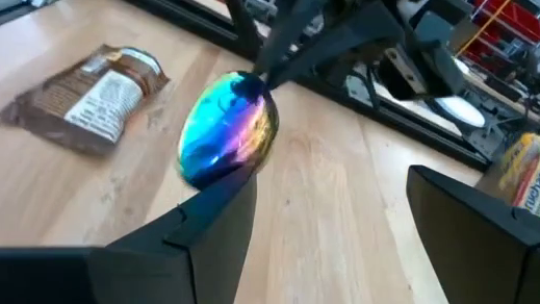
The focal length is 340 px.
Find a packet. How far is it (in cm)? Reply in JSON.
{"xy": [75, 108], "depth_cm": 25.5}
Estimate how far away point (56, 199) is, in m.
0.21
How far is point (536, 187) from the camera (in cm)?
44.0
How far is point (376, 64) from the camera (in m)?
0.25
